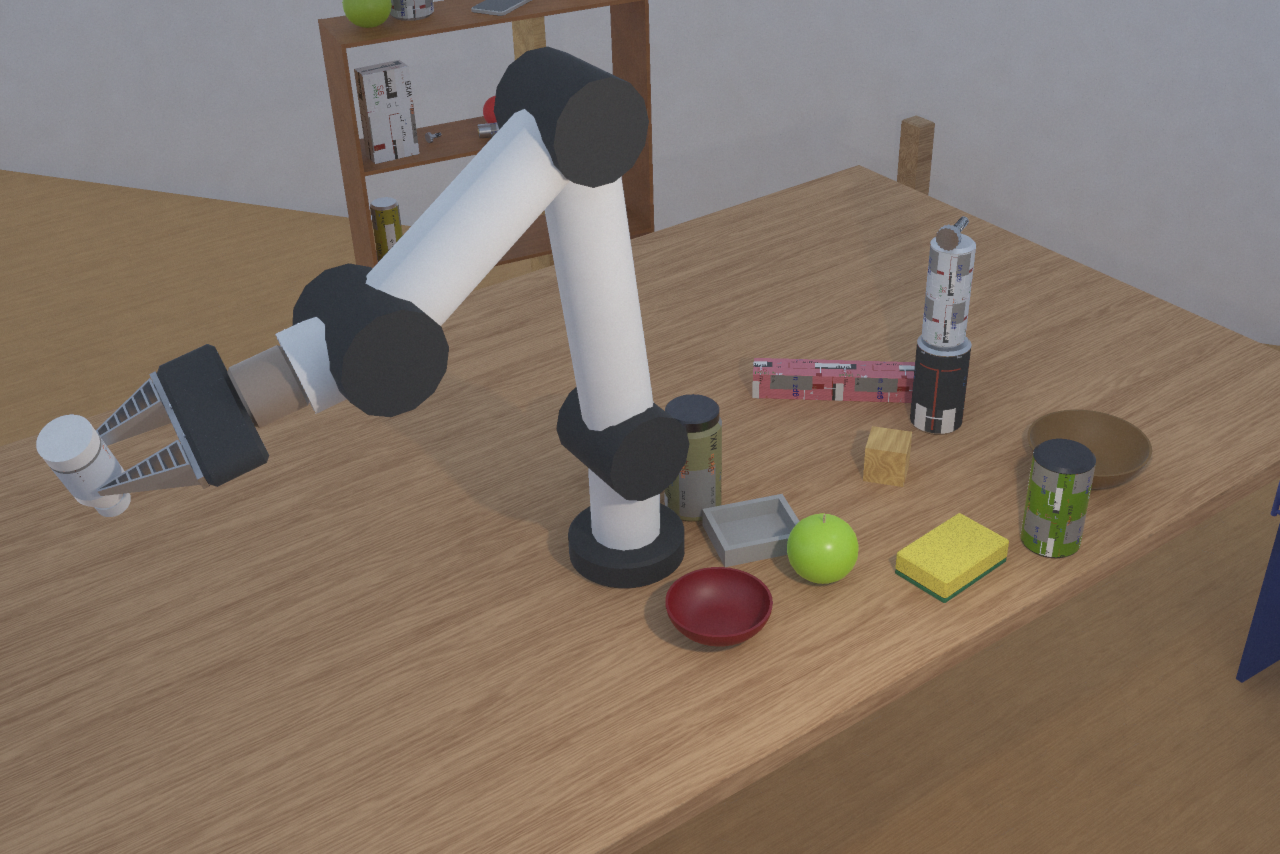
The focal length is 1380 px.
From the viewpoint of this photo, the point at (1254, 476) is 5 ft away.
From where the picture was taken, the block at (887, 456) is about 5 ft away.
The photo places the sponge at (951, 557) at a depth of 5 ft.
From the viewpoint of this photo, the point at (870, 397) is 6 ft away.
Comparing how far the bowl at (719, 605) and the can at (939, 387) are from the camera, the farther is the can.
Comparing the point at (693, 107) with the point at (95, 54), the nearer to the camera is the point at (693, 107).
